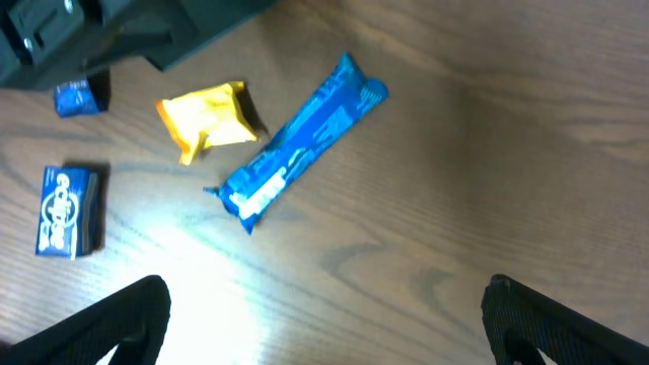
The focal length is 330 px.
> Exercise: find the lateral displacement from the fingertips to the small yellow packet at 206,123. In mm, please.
102 mm left
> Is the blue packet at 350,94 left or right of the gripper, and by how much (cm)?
2.3 cm right
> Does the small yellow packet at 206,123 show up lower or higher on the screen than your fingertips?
higher
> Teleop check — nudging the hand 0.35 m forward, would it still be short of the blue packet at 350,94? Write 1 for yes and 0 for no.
0
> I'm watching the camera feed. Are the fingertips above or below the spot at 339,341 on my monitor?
above
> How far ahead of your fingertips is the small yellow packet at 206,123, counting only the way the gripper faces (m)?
0.210 m
